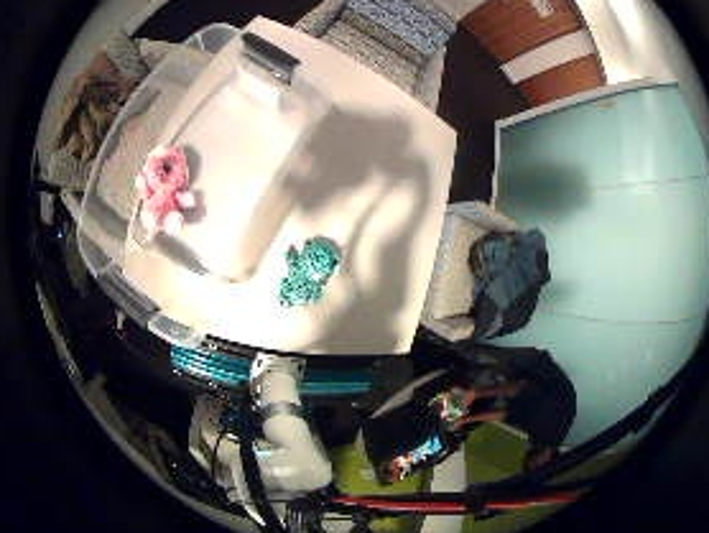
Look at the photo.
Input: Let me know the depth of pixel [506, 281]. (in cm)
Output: About 112.1 centimeters
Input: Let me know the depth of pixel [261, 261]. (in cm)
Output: About 40.1 centimeters
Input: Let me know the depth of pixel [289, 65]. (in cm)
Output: About 17.8 centimeters
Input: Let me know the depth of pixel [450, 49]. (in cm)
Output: About 132.6 centimeters
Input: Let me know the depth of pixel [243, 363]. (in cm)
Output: About 46.5 centimeters
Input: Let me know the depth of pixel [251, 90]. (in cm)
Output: About 24.6 centimeters
